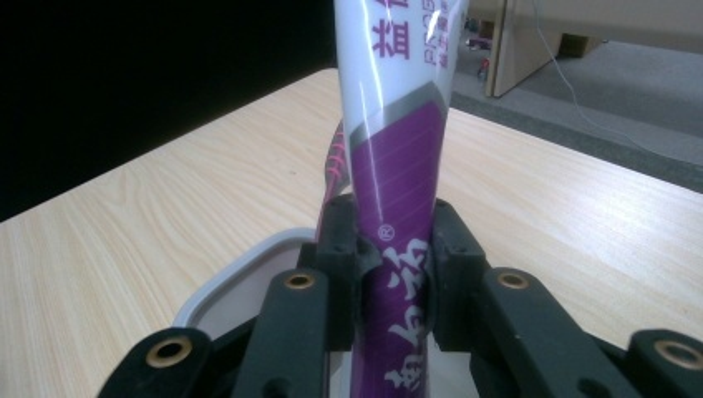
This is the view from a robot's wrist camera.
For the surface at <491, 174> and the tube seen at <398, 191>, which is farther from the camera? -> surface at <491, 174>
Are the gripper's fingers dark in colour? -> Yes, the gripper's fingers are black or very dark.
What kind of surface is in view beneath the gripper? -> A light wood-grain tabletop.
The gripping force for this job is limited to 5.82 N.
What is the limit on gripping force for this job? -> 5.82 N
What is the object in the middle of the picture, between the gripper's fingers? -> It is a purple and white tube with writing on it, which looks like toothpaste.
